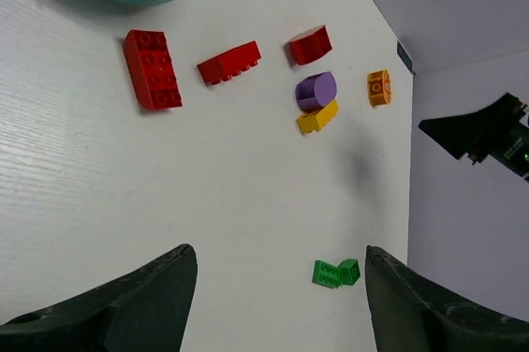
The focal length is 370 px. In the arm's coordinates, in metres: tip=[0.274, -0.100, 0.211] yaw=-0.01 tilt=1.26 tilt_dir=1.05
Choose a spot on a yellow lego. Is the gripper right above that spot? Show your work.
Yellow lego: at (315, 120)
Spot straight below the gripper: (56, 249)
Error right in the picture ≈ 0.287 m
Error up in the picture ≈ 0.171 m
Picture right, in the arm's axes = (cos(yaw), sin(yaw)) = (cos(-0.01), sin(-0.01)) = (1.000, -0.010)
Picture up, in the arm's axes = (-sin(yaw), cos(yaw)) = (0.010, 1.000)
Move = error right × picture right + error up × picture up = 0.287 × (1.000, -0.010) + 0.171 × (0.010, 1.000) = (0.289, 0.168) m
New position = tip + move = (0.274, -0.100) + (0.289, 0.168) = (0.563, 0.068) m
Length of the move = √(0.289² + 0.168²) = 0.334 m
Lined up (within 0.02 m)? 0.334 ≥ 0.02, so no
